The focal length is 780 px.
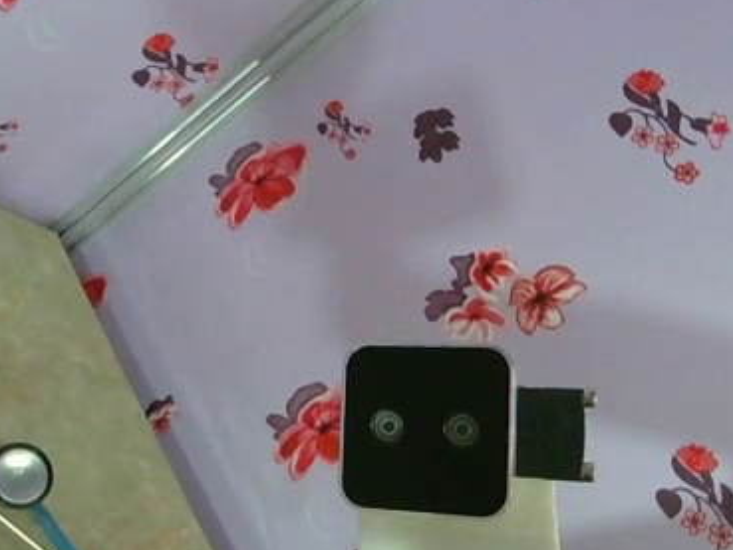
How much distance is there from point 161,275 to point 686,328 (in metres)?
0.534

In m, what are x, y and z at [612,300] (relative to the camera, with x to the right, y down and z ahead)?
(0.219, 0.024, 0.721)

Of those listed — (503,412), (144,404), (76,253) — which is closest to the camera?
(503,412)

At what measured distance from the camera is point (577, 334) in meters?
0.722

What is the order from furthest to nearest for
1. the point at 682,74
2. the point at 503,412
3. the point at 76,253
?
the point at 76,253 → the point at 682,74 → the point at 503,412

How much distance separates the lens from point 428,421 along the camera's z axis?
18.8 cm

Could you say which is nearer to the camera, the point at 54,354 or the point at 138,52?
the point at 54,354

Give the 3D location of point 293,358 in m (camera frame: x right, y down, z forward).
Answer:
(-0.076, 0.086, 0.795)

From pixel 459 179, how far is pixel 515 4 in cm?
18.6

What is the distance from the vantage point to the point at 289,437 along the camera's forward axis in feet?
2.541

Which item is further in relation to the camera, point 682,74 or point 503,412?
point 682,74

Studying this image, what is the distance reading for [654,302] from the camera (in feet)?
2.330

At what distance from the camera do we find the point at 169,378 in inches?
32.73

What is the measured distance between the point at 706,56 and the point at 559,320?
27.4 centimetres

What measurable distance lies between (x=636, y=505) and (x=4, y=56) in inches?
26.57

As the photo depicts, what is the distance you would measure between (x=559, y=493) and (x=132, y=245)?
1.742 feet

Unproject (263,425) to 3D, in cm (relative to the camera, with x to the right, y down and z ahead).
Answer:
(-10.6, 15.5, 78.7)

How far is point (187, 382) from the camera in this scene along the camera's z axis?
824 mm

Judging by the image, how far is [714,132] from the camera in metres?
0.732

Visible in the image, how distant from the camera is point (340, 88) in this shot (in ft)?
2.787

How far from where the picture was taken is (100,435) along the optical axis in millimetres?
656

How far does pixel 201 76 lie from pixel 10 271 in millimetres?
295
